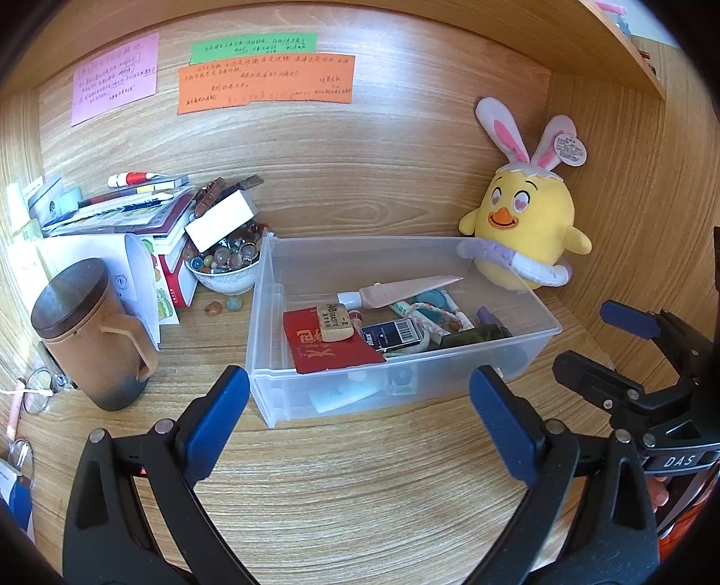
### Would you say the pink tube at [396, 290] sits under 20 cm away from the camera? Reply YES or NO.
NO

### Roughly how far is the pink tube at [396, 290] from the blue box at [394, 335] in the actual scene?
about 7.8 cm

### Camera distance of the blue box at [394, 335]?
about 23.4 cm

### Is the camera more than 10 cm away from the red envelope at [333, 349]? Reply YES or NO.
YES

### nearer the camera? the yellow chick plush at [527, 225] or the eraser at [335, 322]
the eraser

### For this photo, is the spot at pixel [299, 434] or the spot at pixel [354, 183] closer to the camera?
the spot at pixel [299, 434]

